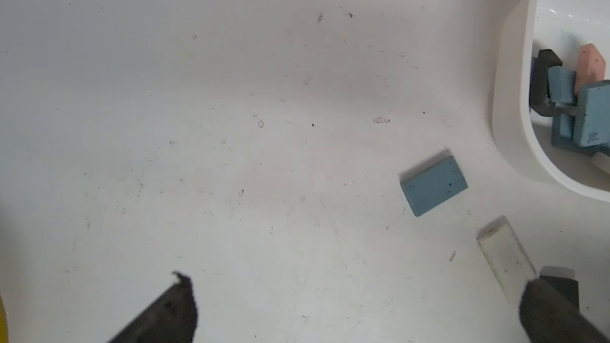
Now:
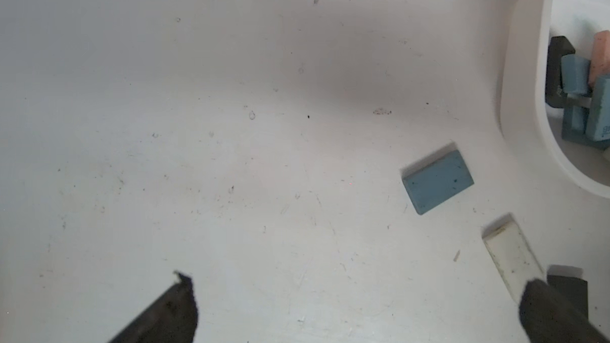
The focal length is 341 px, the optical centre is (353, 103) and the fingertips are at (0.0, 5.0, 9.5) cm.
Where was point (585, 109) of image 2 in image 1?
[572, 117]
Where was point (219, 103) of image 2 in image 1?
[230, 112]
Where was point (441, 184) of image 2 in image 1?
[437, 188]
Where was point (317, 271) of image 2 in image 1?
[321, 269]
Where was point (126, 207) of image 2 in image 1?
[145, 208]
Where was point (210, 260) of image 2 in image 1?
[221, 258]
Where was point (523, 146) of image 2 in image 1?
[514, 152]
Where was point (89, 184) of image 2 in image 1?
[111, 187]
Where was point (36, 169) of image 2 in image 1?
[63, 173]
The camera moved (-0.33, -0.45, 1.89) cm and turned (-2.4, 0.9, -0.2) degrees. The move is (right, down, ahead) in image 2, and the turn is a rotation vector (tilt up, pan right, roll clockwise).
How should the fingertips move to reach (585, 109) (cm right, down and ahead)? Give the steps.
Same point in image 1: (572, 117)
Lens distortion: small
Without the rotation = (572, 117) rotated by (2.4, -0.9, 0.2) degrees = (564, 103)
Parallax in x = 564 - 585 = -21 px
Pixels from centre = 564 - 353 = 211 px
Depth = (focal length * move right - pixels from centre * move ahead) / parallax = (341 * (-0.33) - 211 * 1.89) / (-21) = (-112.53 - 398.79) / (-21) = -511.32 / (-21) = 24.3 cm
Right of the camera = (x - centre x) * depth / focal length = (585 - 353) * 24.3 / 341 = 16.5 cm
Down from the camera = (y - centre y) * depth / focal length = (109 - 103) * 24.3 / 341 = 0.4 cm
Offset = (right, down, depth) - fingertips = (16.5, 0.4, 24.3) - (0.0, 5.0, 9.5) = (16.5, -4.6, 14.8) cm
If I closed now, would that point be between the fingertips? no
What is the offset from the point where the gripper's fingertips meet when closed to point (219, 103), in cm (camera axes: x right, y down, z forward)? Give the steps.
Same point in image 1: (230, 112)
Lens distortion: small
Without the rotation = (230, 112) rotated by (2.4, -0.9, 0.2) degrees = (224, 97)
Parallax in y = 97 - 103 = -6 px, too small to triangulate
Estimated depth ~ 23.6 cm
Right of the camera = (x - centre x) * depth / focal length = (219 - 353) * 23.6 / 341 = -9.3 cm
Down from the camera = (y - centre y) * depth / focal length = (103 - 103) * 23.6 / 341 = 0.0 cm
Offset = (right, down, depth) - fingertips = (-9.3, 0.0, 23.6) - (0.0, 5.0, 9.5) = (-9.3, -5.0, 14.1) cm
If I closed now, would that point be between the fingertips? no
